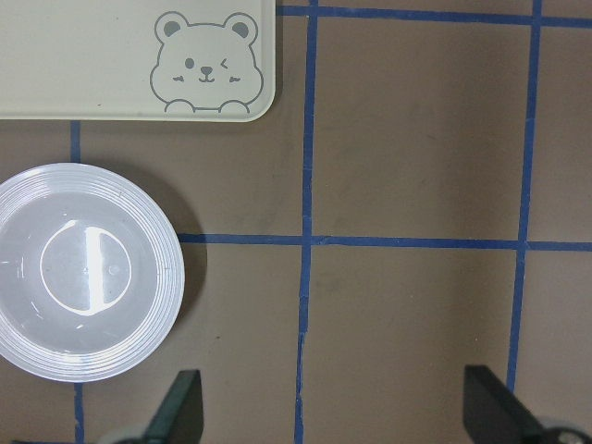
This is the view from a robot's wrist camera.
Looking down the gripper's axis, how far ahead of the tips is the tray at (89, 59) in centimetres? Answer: Approximately 30.1 cm.
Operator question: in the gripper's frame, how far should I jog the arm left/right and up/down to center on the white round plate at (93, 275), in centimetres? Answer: Left 23.1 cm; down 3.2 cm.
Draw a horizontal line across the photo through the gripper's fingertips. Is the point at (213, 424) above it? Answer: No.
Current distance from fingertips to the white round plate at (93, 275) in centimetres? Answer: Approximately 37.7 cm.
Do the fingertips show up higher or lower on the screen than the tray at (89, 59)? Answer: Lower.
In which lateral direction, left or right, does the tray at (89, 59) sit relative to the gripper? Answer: Left.
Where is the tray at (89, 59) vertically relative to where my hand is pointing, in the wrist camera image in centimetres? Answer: Up 19.2 cm.
